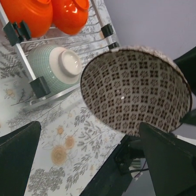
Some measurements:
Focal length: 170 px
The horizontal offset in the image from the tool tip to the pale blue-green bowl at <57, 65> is 56 mm left.
